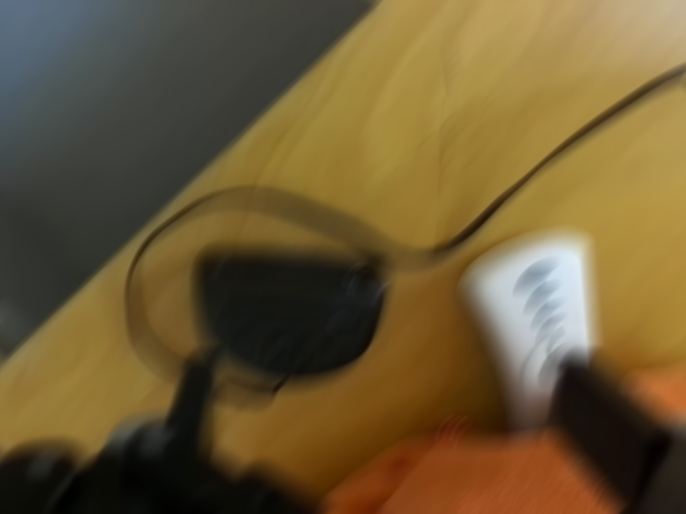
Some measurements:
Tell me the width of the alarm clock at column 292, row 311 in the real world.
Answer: 9.2 centimeters
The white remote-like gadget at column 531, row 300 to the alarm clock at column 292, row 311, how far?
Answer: 12.5 centimeters
